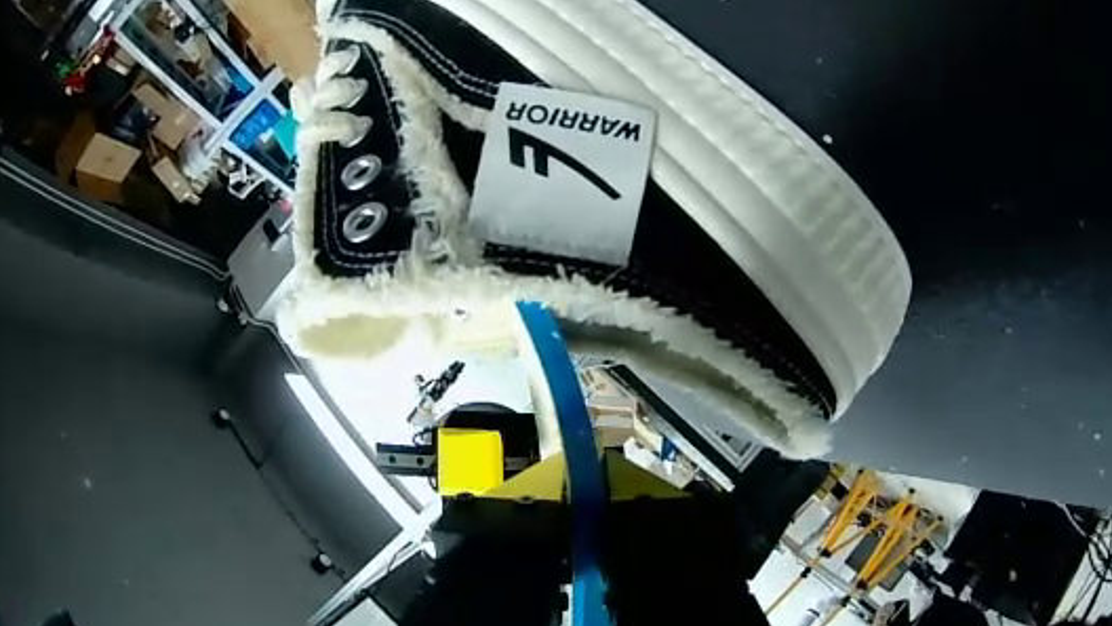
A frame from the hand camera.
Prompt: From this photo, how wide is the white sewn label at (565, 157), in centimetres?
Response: 3.6 cm

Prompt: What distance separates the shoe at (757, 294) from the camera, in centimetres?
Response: 8.7 cm

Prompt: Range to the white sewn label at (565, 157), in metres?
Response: 0.091 m

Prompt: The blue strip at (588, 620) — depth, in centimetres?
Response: 7.6 cm

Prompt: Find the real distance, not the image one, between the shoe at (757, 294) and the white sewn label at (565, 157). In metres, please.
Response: 0.050 m

